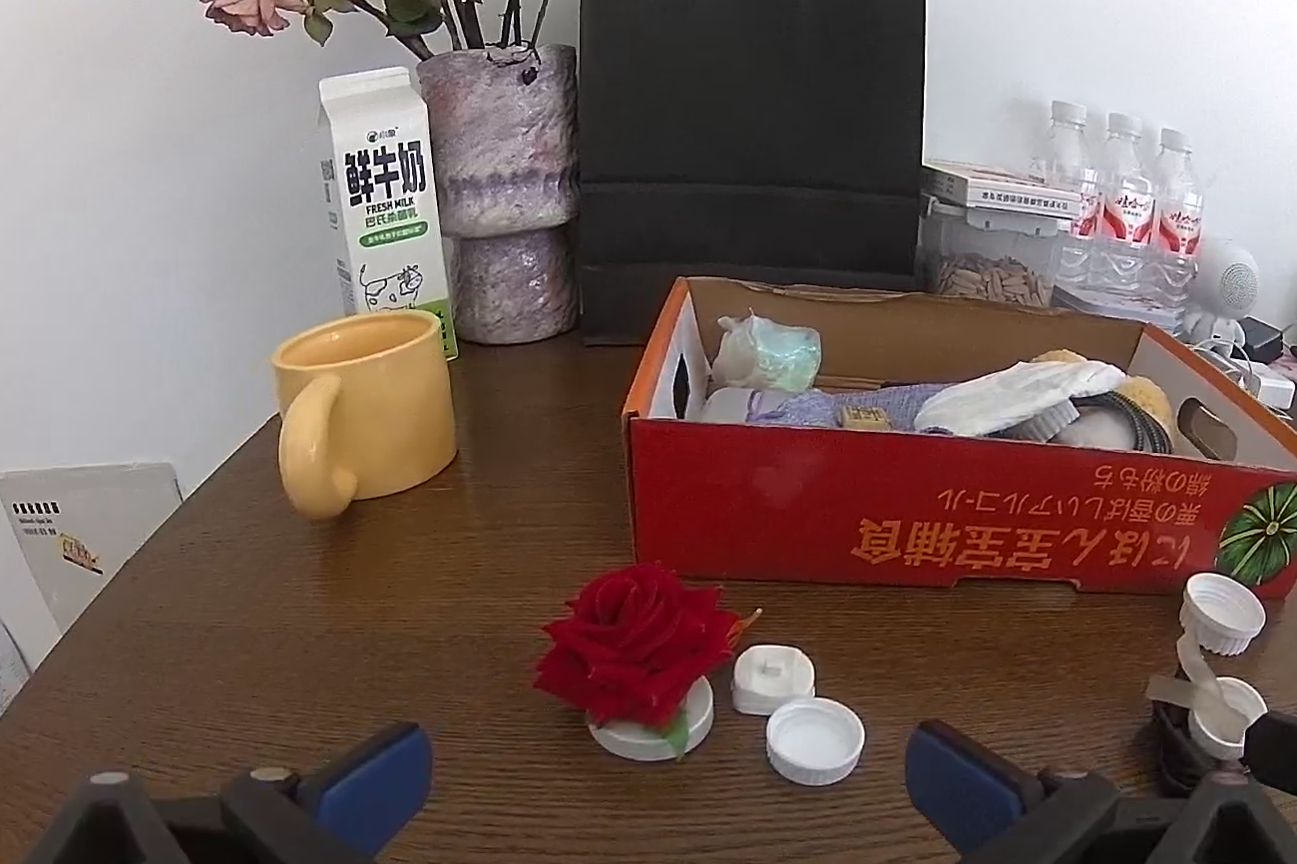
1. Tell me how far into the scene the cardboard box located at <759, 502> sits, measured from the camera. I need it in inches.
11.0
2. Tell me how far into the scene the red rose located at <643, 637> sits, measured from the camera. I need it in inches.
8.4
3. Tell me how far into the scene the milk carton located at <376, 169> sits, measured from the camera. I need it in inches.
17.6
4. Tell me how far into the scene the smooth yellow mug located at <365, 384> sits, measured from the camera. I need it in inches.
13.2
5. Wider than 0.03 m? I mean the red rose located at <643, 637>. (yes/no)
yes
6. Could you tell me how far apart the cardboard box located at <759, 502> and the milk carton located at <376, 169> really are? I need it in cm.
38.4
